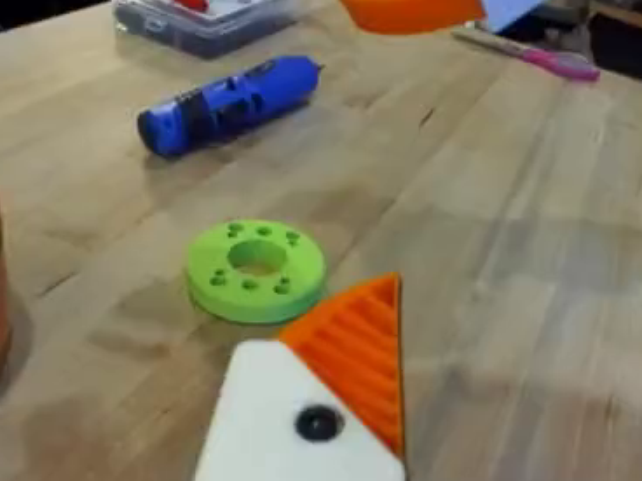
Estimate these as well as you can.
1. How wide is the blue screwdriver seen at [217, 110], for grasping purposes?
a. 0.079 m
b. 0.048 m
b.
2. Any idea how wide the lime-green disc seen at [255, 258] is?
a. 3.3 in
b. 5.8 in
a.
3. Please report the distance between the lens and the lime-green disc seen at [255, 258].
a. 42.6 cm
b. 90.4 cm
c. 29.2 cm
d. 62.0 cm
a.
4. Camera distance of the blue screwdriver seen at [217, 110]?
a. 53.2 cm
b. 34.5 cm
a.
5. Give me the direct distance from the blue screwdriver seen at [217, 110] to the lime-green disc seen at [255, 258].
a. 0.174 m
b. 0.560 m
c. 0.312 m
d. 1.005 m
a.
